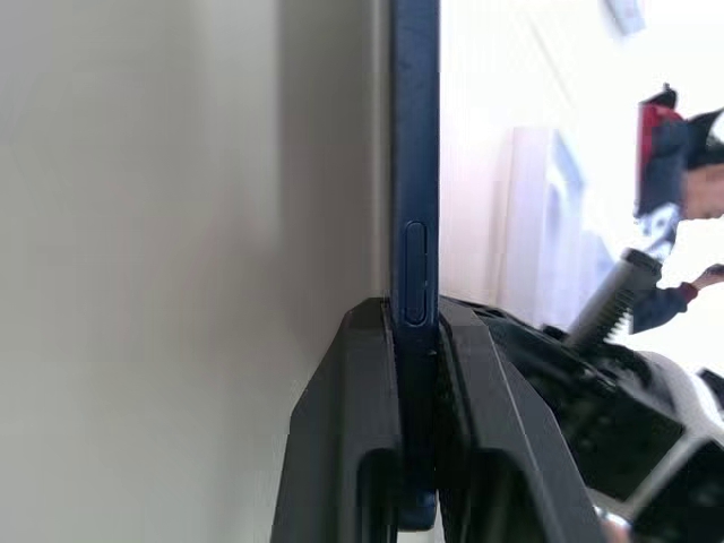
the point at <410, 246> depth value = 2.9 inches
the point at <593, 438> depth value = 5.9 inches
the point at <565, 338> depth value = 6.7 inches
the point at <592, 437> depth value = 5.9 inches
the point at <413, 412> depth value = 3.0 inches
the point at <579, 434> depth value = 5.9 inches
